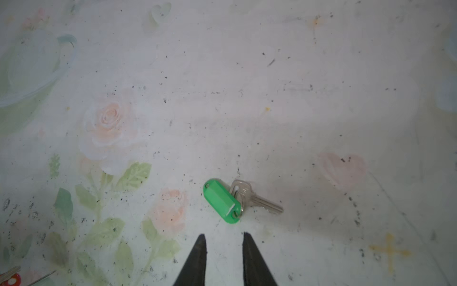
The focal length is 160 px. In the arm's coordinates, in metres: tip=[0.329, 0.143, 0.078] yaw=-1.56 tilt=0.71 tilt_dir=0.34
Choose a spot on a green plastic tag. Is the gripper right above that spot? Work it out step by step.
Green plastic tag: at (222, 201)
Where the gripper would land: (239, 221)
Error right in the picture ≈ -0.016 m
Error up in the picture ≈ 0.016 m
Picture right, in the arm's axes = (cos(yaw), sin(yaw)) = (cos(-1.56), sin(-1.56)) = (0.011, -1.000)
Picture up, in the arm's axes = (-sin(yaw), cos(yaw)) = (1.000, 0.011)
Move = error right × picture right + error up × picture up = -0.016 × (0.011, -1.000) + 0.016 × (1.000, 0.011) = (0.016, 0.016) m
Target = tip + move = (0.329, 0.143) + (0.016, 0.016) = (0.345, 0.159) m
Distance to move = √(0.016² + 0.016²) = 0.023 m
Lined up (within 0.02 m)? 0.023 ≥ 0.02, so no
